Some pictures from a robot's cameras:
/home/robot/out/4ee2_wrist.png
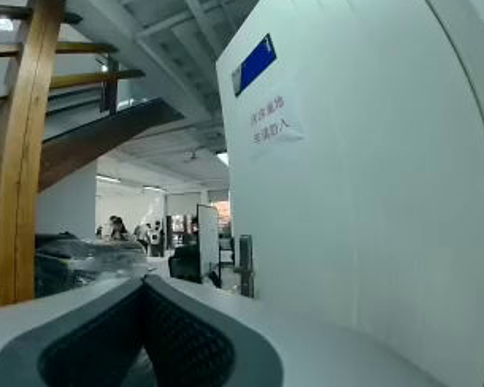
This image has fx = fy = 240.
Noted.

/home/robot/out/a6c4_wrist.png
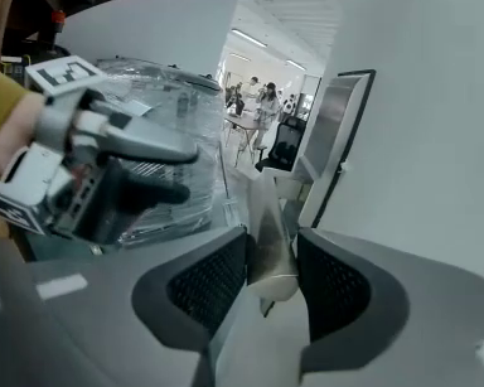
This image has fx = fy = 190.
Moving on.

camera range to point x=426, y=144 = 0.063 m
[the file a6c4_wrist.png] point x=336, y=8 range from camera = 1.374 m
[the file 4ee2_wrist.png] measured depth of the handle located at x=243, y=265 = 0.986 m
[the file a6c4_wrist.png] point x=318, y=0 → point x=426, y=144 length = 2.652 m
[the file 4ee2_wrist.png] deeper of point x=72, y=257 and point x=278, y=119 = point x=72, y=257
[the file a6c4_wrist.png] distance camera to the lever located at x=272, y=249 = 0.115 m
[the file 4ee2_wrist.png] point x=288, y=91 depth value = 0.764 m
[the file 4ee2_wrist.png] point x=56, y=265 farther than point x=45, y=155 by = 0.174 m
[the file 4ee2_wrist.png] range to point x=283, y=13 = 0.723 m
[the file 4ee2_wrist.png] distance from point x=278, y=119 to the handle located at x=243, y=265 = 0.566 m
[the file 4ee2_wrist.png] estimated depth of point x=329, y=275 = 0.666 m
